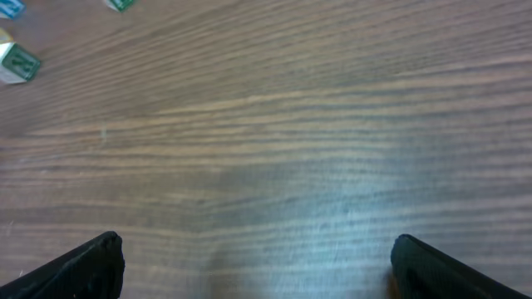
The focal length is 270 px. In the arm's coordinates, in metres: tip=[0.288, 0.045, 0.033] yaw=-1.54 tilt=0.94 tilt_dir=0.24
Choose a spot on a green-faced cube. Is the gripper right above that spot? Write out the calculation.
Green-faced cube: at (19, 62)
Going straight down, the gripper lands at: (286, 259)
Error right in the image ~ -0.272 m
Error up in the image ~ 0.189 m
Image right, in the arm's axes = (cos(yaw), sin(yaw)) = (cos(-1.54), sin(-1.54)) = (0.031, -1.000)
Image up, in the arm's axes = (-sin(yaw), cos(yaw)) = (1.000, 0.031)
Move = error right * image right + error up * image up = -0.272 * (0.031, -1.000) + 0.189 * (1.000, 0.031) = (0.181, 0.278) m
Goal = tip + move = (0.288, 0.045) + (0.181, 0.278) = (0.469, 0.323) m
Distance to move = sqrt(0.181**2 + 0.278**2) = 0.332 m
Lined up (within 0.02 m)? 0.332 >= 0.02, so no
